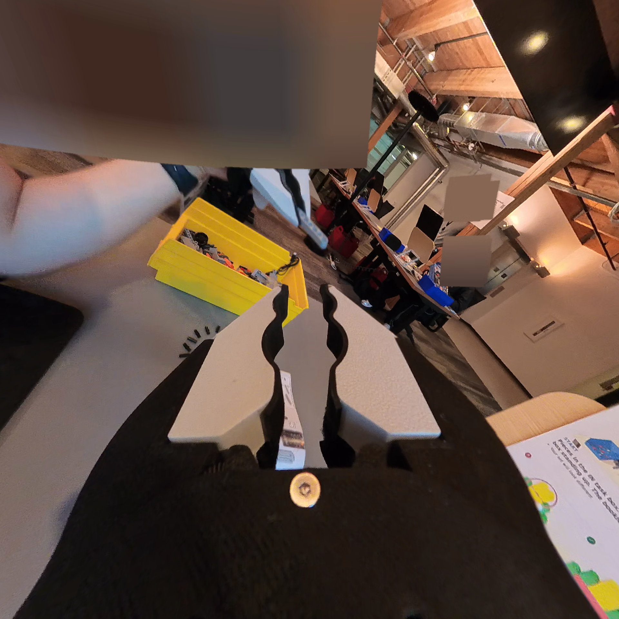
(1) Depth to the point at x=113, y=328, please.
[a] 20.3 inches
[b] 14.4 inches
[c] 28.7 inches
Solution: b
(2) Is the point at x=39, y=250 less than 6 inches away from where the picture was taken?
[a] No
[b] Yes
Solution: a
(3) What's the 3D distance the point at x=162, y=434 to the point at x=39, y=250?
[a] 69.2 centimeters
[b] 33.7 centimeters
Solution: b
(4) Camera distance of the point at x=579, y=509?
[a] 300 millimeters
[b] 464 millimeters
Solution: a
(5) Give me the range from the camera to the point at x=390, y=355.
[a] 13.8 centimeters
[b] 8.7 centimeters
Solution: b
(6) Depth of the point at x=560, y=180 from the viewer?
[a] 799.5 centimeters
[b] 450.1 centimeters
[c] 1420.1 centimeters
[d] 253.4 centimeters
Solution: b
